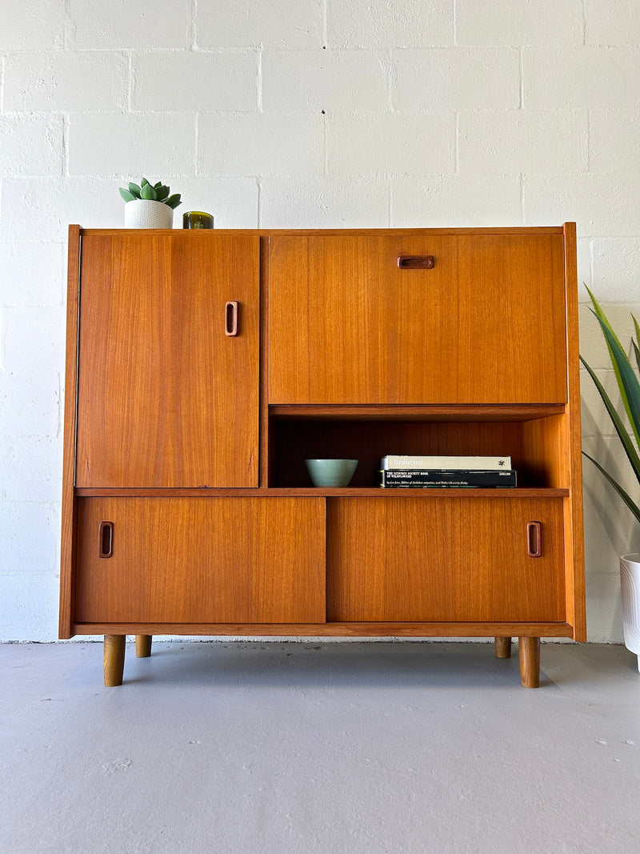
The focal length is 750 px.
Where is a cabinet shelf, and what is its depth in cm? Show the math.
Location: (322, 493)
Opposite edges: (76, 493), (567, 493)
Size in the image = 567 - 76 = 491 px
Physical size: about 107.0 cm
Distance from the camera = focal length * physical size / size in the image = 750 * 107.0 / 491 = 163.4 cm
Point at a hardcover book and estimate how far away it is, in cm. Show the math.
Location: (448, 477)
Opposite edges: (380, 477), (516, 479)
Size in the image = sqrt((516 - 380)^2 + (479 - 477)^2) = 136 px
Physical size: about 30.3 cm
Distance from the camera = focal length * physical size / size in the image = 750 * 30.3 / 136 = 167.1 cm
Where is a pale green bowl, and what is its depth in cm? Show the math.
Location: (330, 471)
Opposite edges: (307, 471), (355, 470)
Size in the image = sqrt((355 - 307)^2 + (471 - 470)^2) = 48 px
Physical size: about 10.8 cm
Distance from the camera = focal length * physical size / size in the image = 750 * 10.8 / 48 = 168.8 cm
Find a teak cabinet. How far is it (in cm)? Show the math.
Location: (294, 394)
Opposite edges: (68, 436), (576, 432)
Size in the image = sqrt((576 - 68)^2 + (436 - 432)^2) = 508 px
Physical size: about 111.4 cm
Distance from the camera = focal length * physical size / size in the image = 750 * 111.4 / 508 = 164.5 cm
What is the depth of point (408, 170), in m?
2.049
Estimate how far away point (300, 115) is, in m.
2.057
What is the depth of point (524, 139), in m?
2.042
